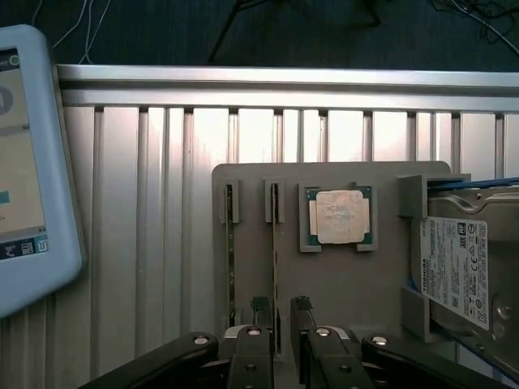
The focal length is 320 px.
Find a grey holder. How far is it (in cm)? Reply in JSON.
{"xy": [365, 284], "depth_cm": 27.3}
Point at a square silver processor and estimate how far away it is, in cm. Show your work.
Pixel: (336, 217)
Edges: (342, 190), (342, 243)
Size in the image = 243 - 190 = 53 px
Actual size ≈ 4.4 cm
Depth = focal length × actual size / size in the image = 320 × 4.4 / 53 = 26.6 cm
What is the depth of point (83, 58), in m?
1.118
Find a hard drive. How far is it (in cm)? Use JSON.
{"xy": [462, 267], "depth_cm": 19.9}
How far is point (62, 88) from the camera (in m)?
0.283
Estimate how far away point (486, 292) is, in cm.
17.8
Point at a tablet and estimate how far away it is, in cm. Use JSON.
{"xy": [33, 161], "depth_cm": 24.9}
